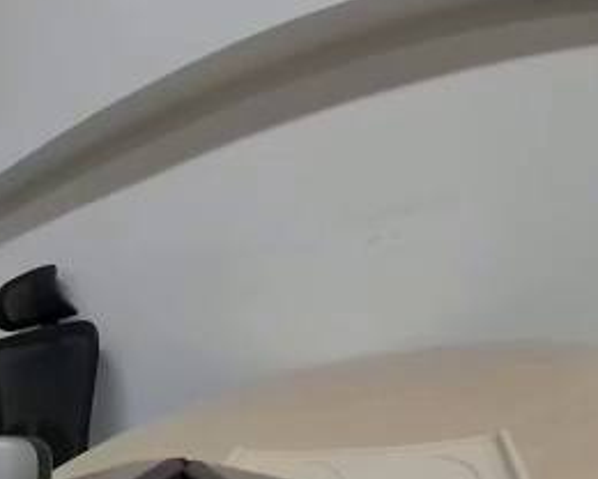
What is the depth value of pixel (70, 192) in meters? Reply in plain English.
About 0.910 metres.
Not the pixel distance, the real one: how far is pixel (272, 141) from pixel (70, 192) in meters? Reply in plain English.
My estimate is 0.634 metres.
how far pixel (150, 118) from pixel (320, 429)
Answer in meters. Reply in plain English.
About 0.839 metres, straight-line.
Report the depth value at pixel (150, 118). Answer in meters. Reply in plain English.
It's 0.863 metres away.
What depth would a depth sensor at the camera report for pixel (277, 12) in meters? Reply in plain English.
Depth: 0.709 metres.
